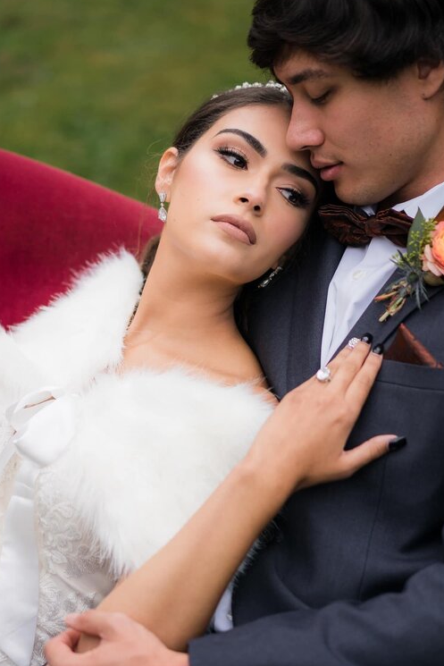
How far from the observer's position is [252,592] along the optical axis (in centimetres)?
252

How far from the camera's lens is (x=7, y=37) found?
22.9ft

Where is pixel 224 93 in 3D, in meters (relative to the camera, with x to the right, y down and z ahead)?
(0.01, -0.65, 3.01)

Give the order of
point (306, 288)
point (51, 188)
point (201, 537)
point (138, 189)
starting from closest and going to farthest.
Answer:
point (201, 537) < point (306, 288) < point (51, 188) < point (138, 189)

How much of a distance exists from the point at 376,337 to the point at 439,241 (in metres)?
0.26

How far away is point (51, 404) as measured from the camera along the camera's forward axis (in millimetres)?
2636

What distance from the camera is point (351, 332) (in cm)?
251

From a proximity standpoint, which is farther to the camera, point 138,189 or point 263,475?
point 138,189

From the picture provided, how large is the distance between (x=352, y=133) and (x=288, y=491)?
840 mm

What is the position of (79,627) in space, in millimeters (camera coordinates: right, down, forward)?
(-291, 598, 2288)

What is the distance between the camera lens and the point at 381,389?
239 centimetres

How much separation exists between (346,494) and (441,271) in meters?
0.52

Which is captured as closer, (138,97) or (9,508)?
(9,508)

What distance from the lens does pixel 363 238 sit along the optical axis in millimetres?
2707

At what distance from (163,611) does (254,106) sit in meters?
1.30

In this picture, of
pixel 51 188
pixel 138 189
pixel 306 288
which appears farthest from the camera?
pixel 138 189

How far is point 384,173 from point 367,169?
41mm

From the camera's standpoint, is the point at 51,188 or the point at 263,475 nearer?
the point at 263,475

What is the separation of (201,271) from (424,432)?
0.76 meters

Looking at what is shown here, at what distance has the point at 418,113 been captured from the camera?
2.55 m

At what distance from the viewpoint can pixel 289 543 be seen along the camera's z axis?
2498 millimetres

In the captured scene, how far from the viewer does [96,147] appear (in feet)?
20.0

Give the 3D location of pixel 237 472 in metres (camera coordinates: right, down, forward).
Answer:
(0.03, 0.29, 2.31)
